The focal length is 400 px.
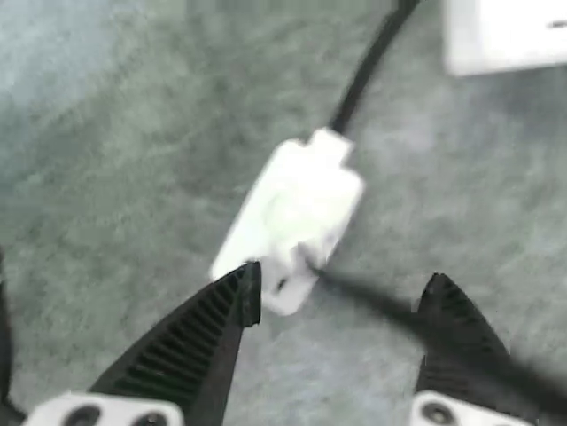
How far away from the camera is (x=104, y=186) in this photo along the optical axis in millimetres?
130

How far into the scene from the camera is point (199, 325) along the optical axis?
0.327ft

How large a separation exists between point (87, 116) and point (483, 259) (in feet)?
0.457

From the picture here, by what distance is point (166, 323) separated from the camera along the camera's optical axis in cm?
9.9

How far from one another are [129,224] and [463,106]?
115 mm

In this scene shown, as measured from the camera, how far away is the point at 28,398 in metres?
0.155

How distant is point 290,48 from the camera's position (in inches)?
4.88

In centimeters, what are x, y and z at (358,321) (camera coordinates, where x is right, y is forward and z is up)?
(2.8, 14.6, -4.0)

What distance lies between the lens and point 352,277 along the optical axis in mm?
141

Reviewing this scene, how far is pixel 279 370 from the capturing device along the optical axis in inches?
6.06

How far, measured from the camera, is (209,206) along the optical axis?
0.425ft

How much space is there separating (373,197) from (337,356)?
0.062 metres

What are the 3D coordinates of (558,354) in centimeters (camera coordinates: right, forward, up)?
(10.5, 15.0, -5.4)

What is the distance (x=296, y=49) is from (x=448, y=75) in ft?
0.162

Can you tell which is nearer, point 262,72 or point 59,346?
point 262,72

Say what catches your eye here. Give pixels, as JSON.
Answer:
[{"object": "black cord", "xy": [372, 306]}]
